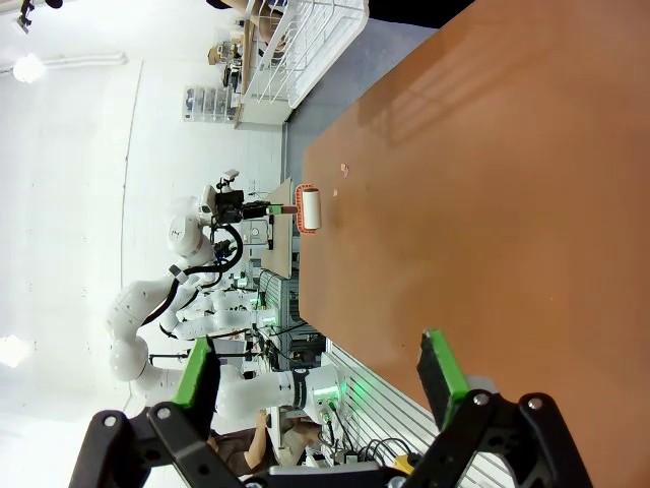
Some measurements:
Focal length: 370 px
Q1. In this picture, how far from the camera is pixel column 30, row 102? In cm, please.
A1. 258 centimeters

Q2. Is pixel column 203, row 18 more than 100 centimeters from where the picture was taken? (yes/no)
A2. Yes

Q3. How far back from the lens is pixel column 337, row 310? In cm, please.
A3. 103 centimeters

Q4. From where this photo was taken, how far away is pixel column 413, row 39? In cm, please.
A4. 183 centimeters

